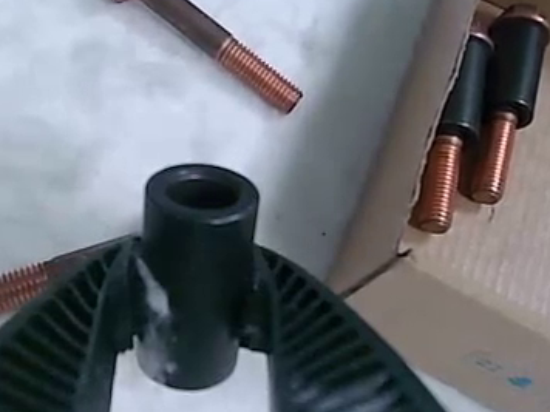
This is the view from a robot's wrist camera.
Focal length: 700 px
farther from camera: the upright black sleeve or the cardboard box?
The cardboard box.
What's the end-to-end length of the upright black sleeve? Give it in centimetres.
About 4.2 centimetres.
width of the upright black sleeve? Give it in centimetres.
About 2.1 centimetres.
